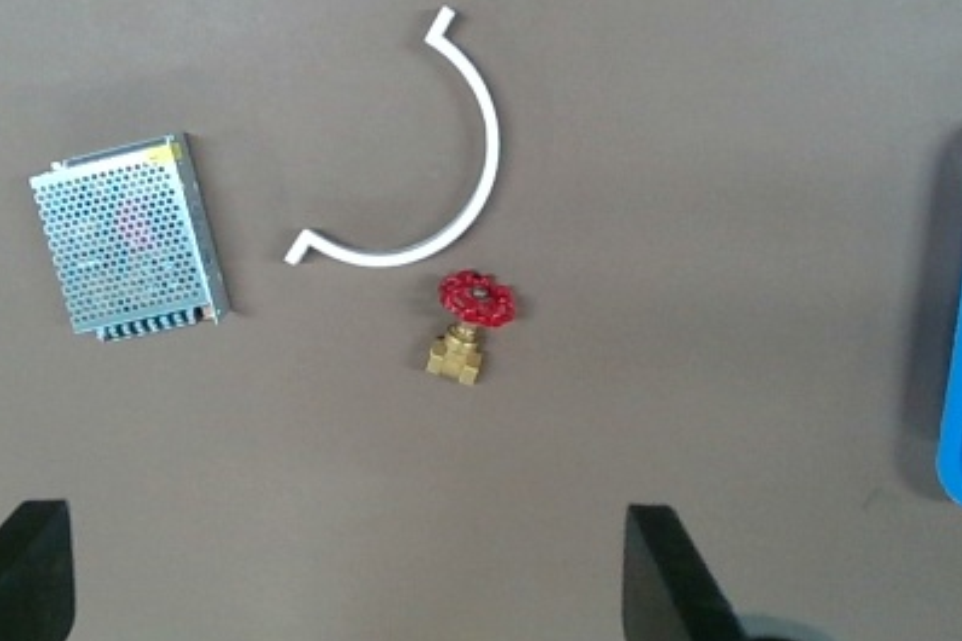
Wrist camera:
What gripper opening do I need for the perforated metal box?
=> approx. 0.105 m
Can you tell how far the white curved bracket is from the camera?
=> approx. 0.603 m
